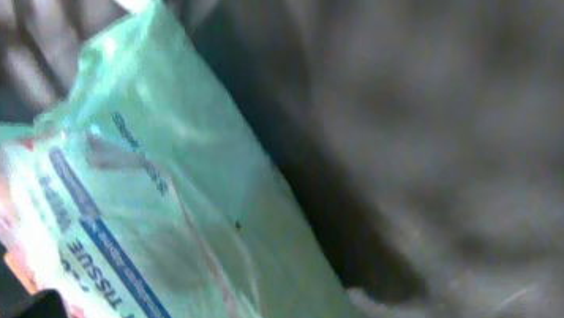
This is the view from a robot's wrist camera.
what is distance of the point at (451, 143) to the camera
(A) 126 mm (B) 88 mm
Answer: A
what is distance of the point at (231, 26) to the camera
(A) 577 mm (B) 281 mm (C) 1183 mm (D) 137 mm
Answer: D
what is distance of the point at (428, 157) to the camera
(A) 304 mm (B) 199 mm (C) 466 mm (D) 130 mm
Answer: D
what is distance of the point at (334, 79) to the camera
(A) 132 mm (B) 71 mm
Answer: A
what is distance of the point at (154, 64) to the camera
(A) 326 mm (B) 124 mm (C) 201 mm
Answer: B
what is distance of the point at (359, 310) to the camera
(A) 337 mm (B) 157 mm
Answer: B
